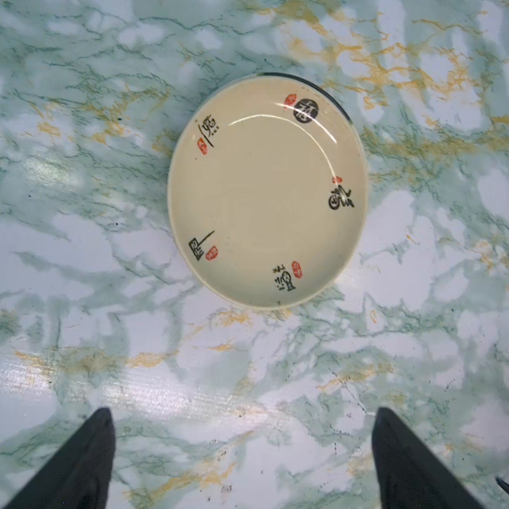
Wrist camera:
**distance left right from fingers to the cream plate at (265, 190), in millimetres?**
Right by 22 mm

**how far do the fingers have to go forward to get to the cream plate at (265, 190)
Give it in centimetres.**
~18.6 cm

